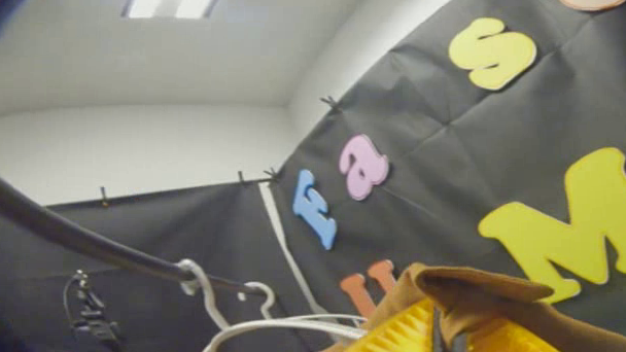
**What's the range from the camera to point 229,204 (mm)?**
around 1522 millimetres

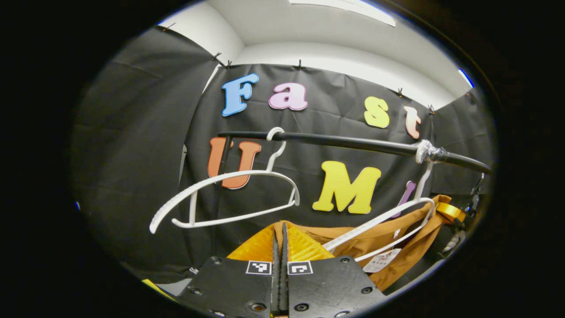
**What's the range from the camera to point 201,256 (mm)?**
around 628 millimetres

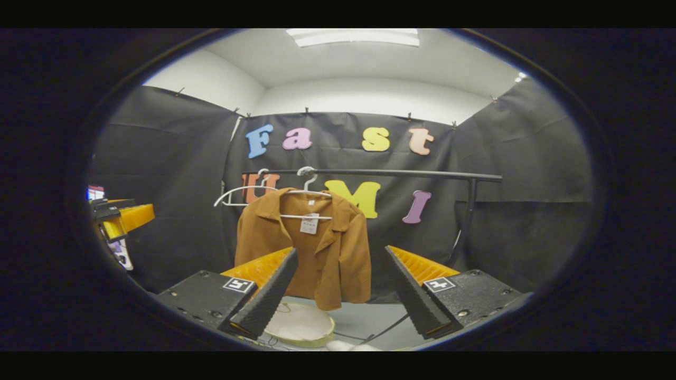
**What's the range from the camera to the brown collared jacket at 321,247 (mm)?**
around 467 millimetres

